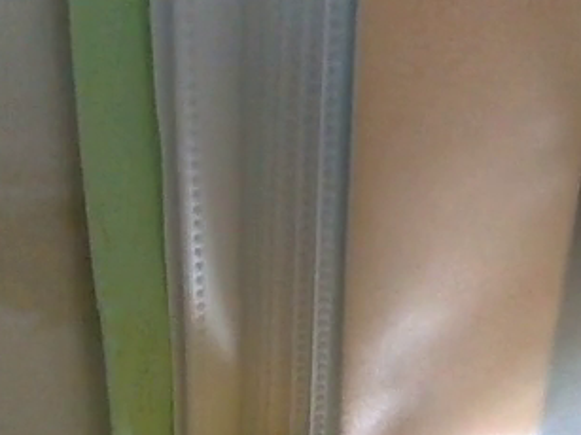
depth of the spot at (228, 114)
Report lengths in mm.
74 mm
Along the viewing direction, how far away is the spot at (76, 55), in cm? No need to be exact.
7 cm
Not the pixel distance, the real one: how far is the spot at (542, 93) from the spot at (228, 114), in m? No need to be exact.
0.04 m
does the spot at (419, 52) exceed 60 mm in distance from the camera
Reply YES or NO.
YES
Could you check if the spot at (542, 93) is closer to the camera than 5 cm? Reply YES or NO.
NO
